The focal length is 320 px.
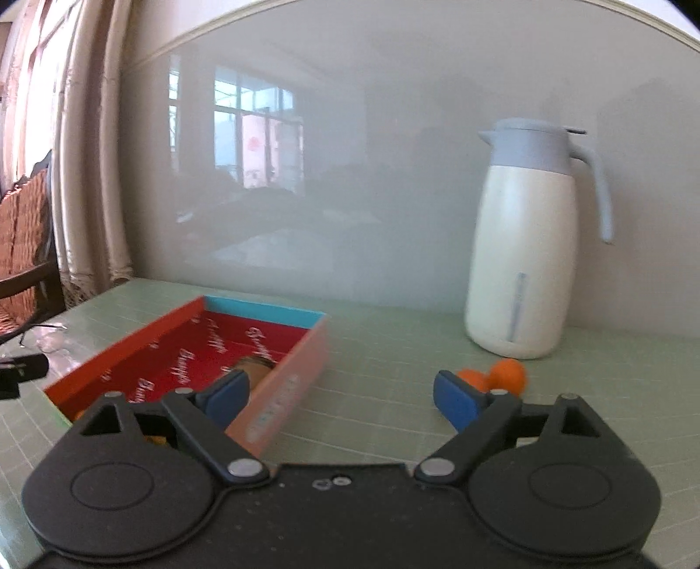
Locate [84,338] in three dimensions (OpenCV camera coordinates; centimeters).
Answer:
(-39.3, 6.1, 38.0)

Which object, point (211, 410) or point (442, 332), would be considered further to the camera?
point (442, 332)

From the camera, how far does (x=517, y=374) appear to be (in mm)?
265

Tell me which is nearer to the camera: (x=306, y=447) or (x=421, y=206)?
(x=306, y=447)

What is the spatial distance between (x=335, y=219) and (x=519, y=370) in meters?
0.349

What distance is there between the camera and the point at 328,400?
294 mm

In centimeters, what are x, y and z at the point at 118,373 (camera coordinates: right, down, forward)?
(-22.1, 7.4, 26.2)

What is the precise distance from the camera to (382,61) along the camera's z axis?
15.39 inches

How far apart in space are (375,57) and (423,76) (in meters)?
0.079

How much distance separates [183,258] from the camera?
644 millimetres

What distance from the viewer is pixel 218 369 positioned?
13.13 inches

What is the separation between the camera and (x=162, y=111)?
55.0 cm

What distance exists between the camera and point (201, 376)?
12.62 inches

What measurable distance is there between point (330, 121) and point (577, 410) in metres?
0.495

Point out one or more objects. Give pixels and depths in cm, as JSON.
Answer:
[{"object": "blue lid", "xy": [531, 149], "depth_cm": 27.3}, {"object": "box wall", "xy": [284, 389], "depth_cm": 25.1}]

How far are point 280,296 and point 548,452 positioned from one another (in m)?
0.552

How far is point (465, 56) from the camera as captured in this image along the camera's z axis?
0.348 meters

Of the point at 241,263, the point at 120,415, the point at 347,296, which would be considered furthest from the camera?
the point at 241,263
